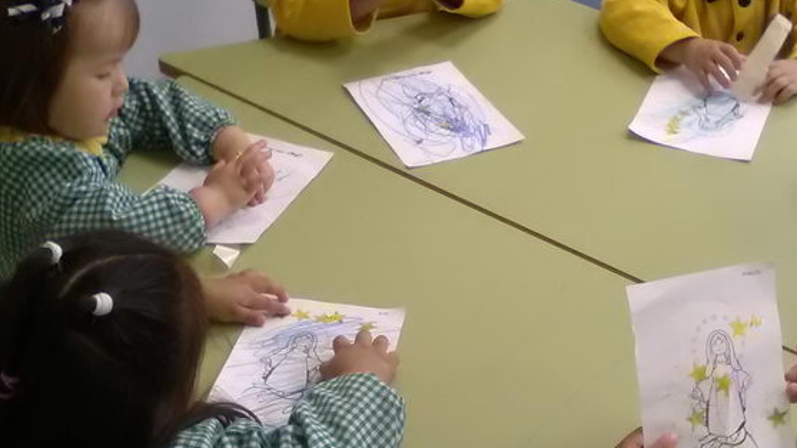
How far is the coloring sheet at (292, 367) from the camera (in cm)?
149.7
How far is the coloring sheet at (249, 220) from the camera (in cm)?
178.8
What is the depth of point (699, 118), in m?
1.970
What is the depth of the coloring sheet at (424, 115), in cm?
195.6
